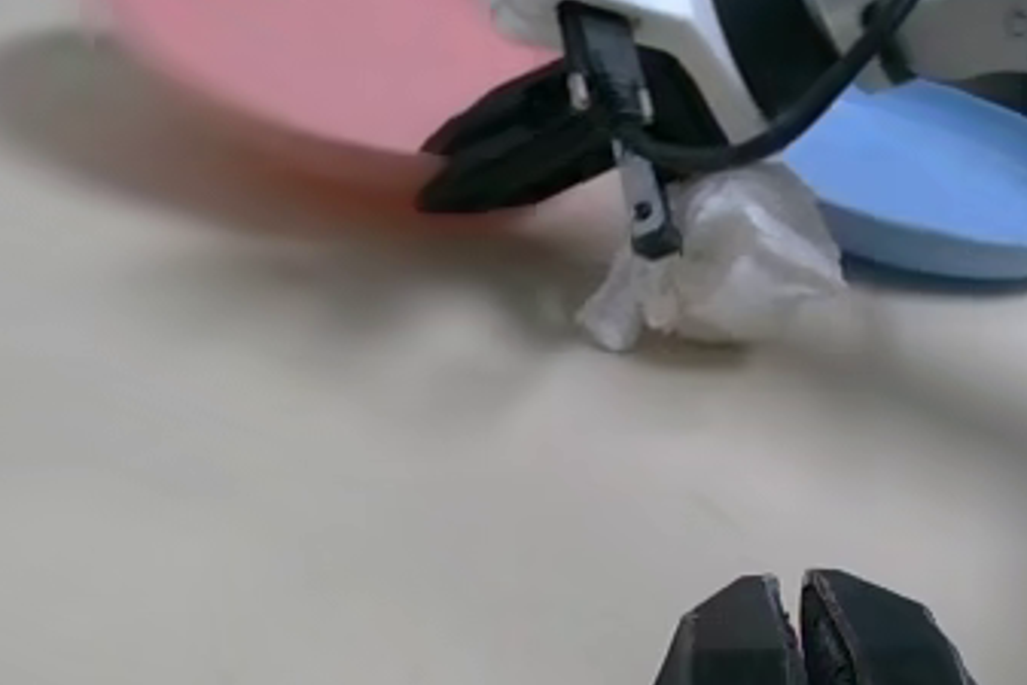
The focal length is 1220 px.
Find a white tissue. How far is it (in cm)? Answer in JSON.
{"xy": [757, 257], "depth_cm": 33.1}
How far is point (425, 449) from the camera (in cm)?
29.9
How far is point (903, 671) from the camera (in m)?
0.076
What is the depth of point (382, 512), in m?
0.276
